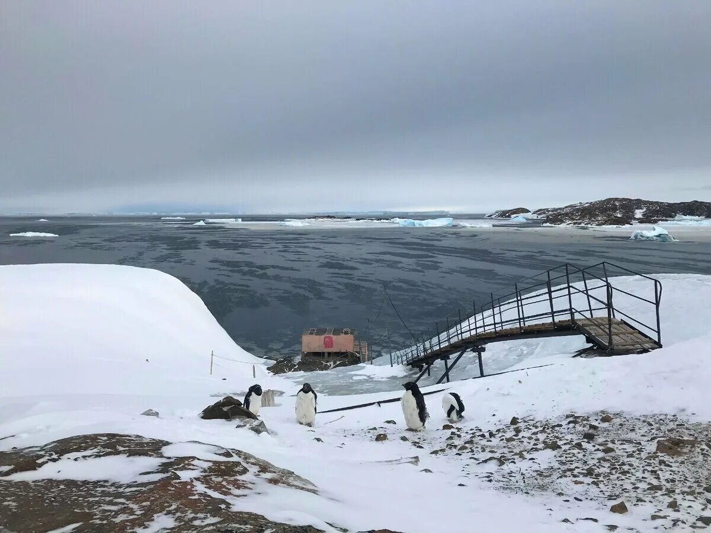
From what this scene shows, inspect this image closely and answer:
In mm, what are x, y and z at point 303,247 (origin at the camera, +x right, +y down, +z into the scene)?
(-9211, -3316, 73625)

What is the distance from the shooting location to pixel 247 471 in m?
4.71

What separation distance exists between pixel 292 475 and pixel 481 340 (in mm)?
10692

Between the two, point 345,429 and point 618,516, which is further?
point 345,429

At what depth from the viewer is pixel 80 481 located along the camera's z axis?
4.04 m

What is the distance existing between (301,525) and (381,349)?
23.6 m

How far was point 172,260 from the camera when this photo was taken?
53625 millimetres

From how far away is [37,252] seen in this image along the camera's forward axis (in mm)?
60906

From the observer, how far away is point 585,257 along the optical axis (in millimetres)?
49031

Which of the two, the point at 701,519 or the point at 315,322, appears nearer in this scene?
the point at 701,519

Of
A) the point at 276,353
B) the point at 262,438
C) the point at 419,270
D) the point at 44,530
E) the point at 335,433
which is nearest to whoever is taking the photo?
the point at 44,530

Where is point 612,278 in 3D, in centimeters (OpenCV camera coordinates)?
(1354, 64, 2184)

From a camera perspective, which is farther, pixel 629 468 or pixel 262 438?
pixel 262 438

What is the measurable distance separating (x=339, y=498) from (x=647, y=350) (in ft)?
31.1

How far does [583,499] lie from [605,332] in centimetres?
799

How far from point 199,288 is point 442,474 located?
1403 inches

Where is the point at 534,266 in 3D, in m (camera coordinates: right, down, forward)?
(19.45, 0.03, 45.12)

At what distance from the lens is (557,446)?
6199 mm

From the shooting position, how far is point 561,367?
9.06m

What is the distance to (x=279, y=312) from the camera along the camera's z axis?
3253 centimetres

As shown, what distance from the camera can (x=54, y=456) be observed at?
4.57 meters

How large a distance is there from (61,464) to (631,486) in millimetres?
6387

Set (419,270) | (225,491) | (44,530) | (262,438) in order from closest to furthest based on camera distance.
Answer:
(44,530) < (225,491) < (262,438) < (419,270)
